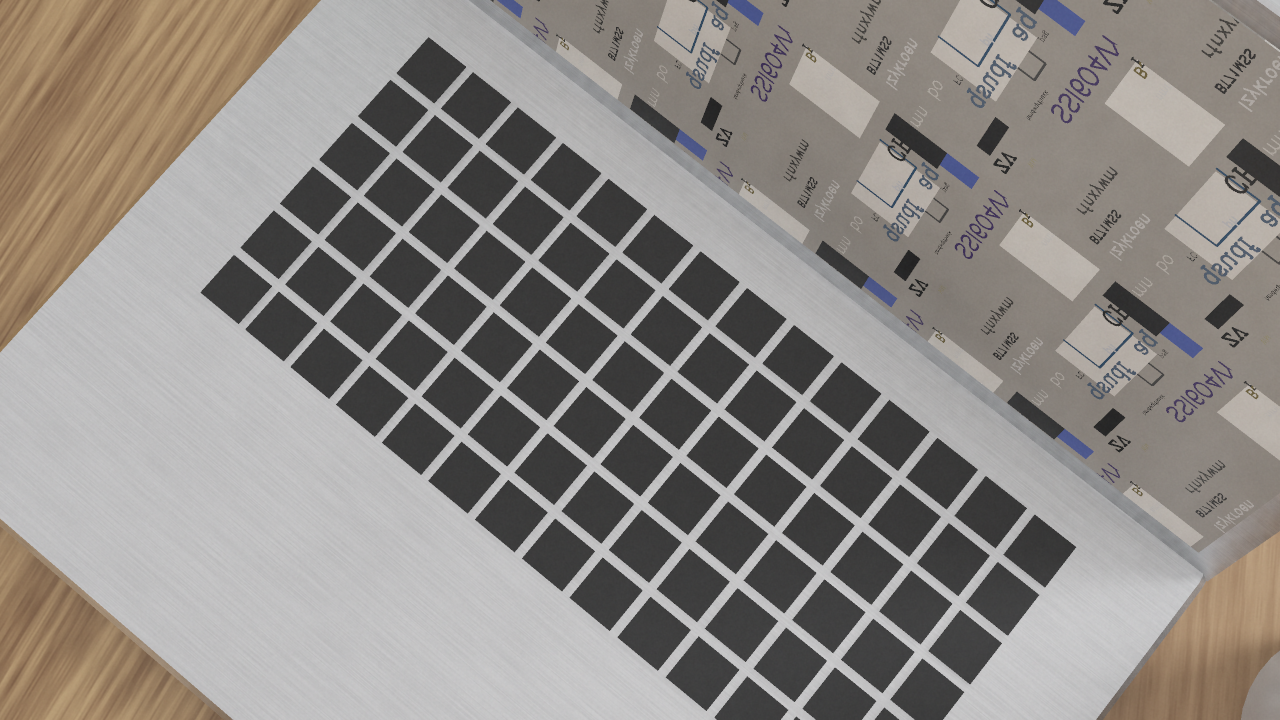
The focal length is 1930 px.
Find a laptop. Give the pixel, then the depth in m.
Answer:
(677, 361), 0.607 m

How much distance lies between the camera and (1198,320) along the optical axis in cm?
50.9

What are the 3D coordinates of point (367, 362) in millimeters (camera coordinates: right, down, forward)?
(-86, 1, 606)

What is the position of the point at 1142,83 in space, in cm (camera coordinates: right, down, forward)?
(12.0, -6.6, 46.1)

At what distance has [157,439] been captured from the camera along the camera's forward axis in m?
0.601

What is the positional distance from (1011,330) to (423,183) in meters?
0.192

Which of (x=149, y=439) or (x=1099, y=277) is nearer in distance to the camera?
(x=1099, y=277)

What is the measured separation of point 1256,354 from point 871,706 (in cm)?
16.1

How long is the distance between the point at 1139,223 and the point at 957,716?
17.1cm

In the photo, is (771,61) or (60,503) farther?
(60,503)

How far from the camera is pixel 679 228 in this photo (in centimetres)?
61.6

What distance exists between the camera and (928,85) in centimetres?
51.2

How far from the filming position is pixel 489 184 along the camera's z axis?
24.31 inches

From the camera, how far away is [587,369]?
0.605 m

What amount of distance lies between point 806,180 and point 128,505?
23.2 centimetres

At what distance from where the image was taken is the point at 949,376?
0.606 metres

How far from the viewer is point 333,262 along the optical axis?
0.612 m

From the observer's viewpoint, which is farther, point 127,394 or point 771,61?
point 127,394
